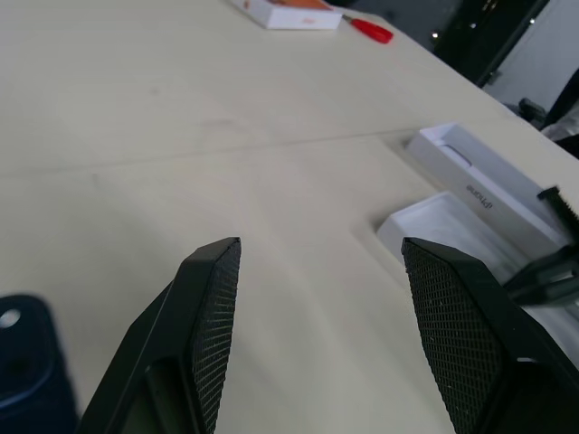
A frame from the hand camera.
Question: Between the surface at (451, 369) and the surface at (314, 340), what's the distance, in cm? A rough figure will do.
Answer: 12 centimetres.

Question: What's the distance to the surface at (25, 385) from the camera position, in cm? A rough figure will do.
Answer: 13 centimetres.

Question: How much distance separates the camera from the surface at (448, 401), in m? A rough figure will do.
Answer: 0.08 metres.

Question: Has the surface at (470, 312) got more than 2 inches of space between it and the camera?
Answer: Yes.

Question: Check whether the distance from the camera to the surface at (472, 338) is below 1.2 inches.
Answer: No.

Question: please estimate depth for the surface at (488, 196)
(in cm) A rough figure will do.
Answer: 34 centimetres.

